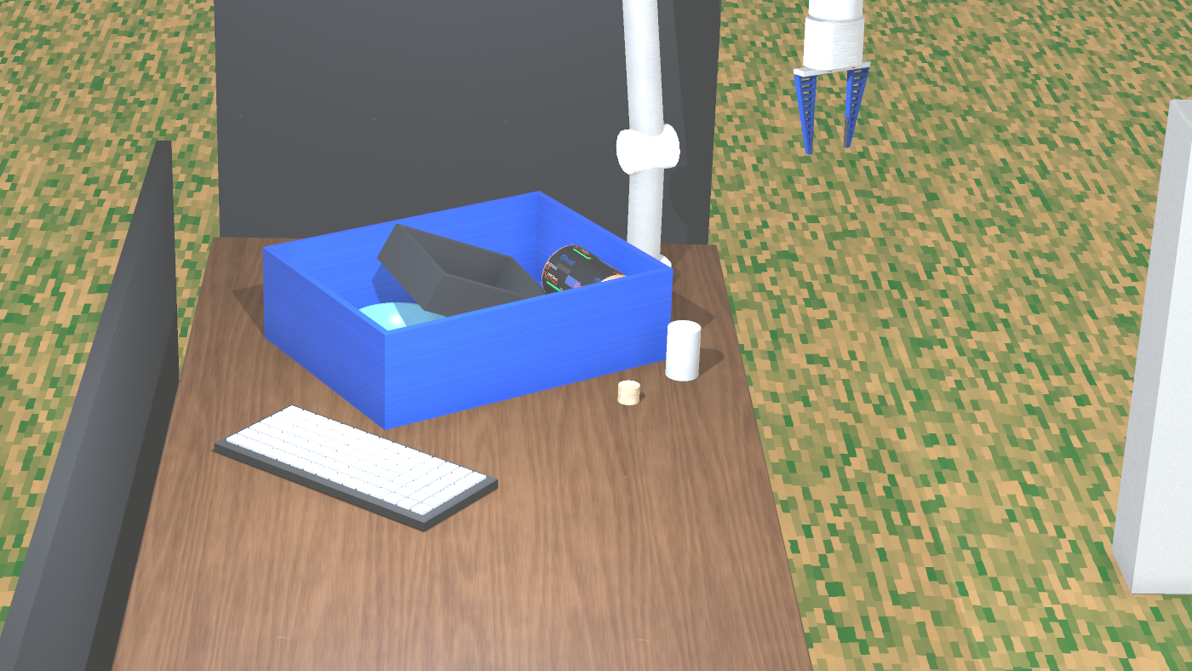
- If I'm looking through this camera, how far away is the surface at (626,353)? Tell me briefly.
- 321 cm, roughly.
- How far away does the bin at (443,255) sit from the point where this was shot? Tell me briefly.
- Somewhere near 327 cm.
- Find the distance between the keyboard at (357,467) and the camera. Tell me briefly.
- Depth: 292 cm.
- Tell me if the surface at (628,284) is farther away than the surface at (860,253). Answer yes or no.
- no
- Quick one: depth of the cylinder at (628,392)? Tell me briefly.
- About 312 cm.
